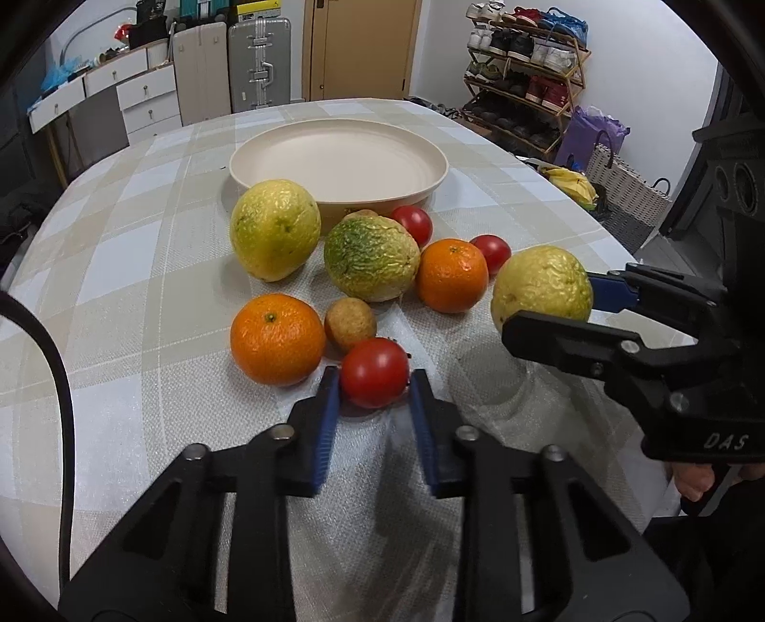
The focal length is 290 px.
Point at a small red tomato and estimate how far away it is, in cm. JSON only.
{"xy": [374, 375], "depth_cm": 10.9}
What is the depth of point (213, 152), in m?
0.290
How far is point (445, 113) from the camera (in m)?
1.686
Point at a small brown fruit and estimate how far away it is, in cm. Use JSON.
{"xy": [350, 324], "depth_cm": 12.9}
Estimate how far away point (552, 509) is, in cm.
4.7
